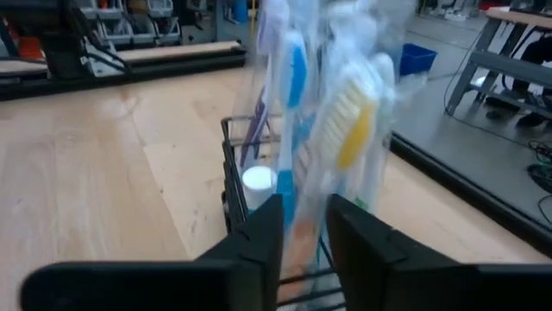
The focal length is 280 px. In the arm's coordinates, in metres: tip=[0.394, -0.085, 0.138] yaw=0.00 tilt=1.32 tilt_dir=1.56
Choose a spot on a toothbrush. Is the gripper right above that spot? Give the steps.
Toothbrush: pixel (294, 78)
Spot straight below the gripper: (296, 260)
Error right in the image ≈ -0.005 m
Error up in the image ≈ 0.033 m
Image right, in the arm's axes = (cos(yaw), sin(yaw)) = (cos(0.00), sin(0.00)) = (1.000, 0.000)
Image up, in the arm's axes = (-sin(yaw), cos(yaw)) = (0.000, 1.000)
Move = error right × image right + error up × image up = -0.005 × (1.000, 0.000) + 0.033 × (0.000, 1.000) = (-0.005, 0.033) m
Target = tip + move = (0.394, -0.085) + (-0.005, 0.033) = (0.389, -0.052) m
Length of the move = √((-0.005)² + 0.033²) = 0.033 m
Lined up (within 0.02 m)? 0.033 ≥ 0.02, so no
